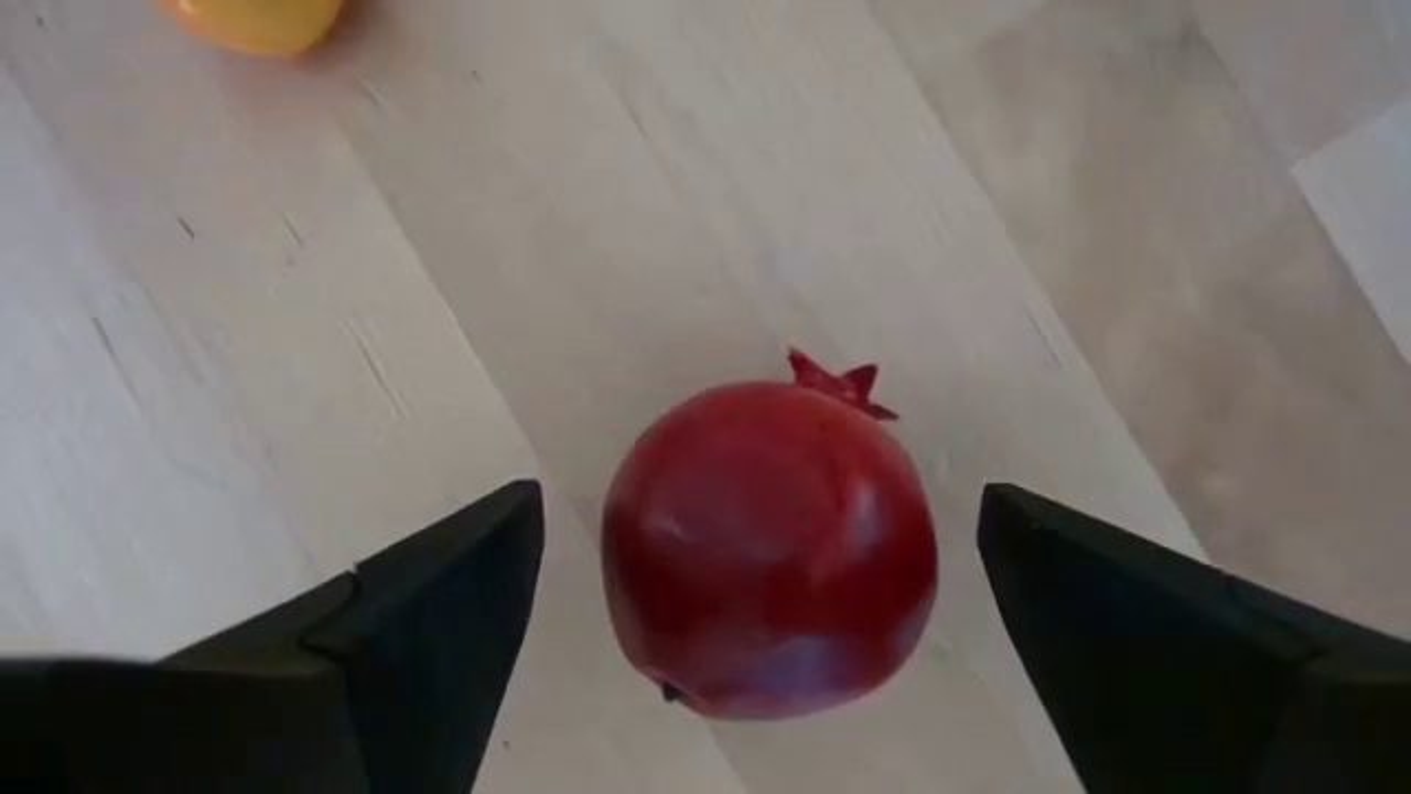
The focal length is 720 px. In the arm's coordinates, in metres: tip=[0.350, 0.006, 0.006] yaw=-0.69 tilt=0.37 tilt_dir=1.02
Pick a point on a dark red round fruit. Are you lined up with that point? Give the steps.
Dark red round fruit: pixel (770, 554)
Going straight down, the gripper lands at: (770, 515)
Gap right in the image ≈ -0.001 m
Gap up in the image ≈ -0.001 m
Image right, in the arm's axes = (cos(yaw), sin(yaw)) = (cos(-0.69), sin(-0.69)) = (0.771, -0.637)
Image up, in the arm's axes = (-sin(yaw), cos(yaw)) = (0.637, 0.771)
Move = gap right × image right + gap up × image up = -0.001 × (0.771, -0.637) + (-0.001) × (0.637, 0.771) = (-0.001, 0.000) m
Target = tip + move = (0.350, 0.006) + (-0.001, 0.000) = (0.349, 0.006) m
Distance to move = √((-0.001)² + 0.000²) = 0.001 m
Lined up (within 0.02 m)? 0.001 < 0.02, so yes
